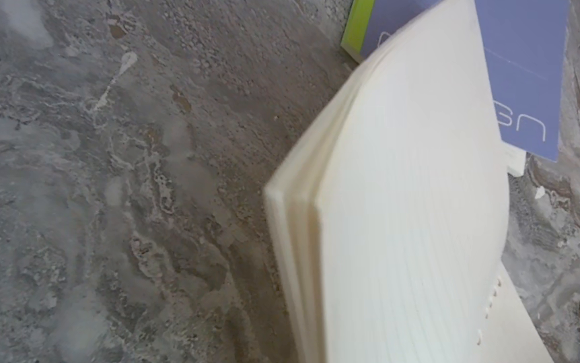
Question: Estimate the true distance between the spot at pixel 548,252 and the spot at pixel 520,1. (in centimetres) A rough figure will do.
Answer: 17 centimeters

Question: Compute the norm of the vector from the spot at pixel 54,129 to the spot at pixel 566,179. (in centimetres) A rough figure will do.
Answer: 32 centimeters

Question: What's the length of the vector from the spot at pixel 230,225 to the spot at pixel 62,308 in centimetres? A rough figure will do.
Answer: 7 centimeters

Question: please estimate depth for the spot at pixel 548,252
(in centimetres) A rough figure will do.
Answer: 29 centimeters

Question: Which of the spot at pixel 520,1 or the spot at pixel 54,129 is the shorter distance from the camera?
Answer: The spot at pixel 54,129

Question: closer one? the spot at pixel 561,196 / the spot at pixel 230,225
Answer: The spot at pixel 230,225

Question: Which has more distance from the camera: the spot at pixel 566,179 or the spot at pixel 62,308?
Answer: The spot at pixel 566,179

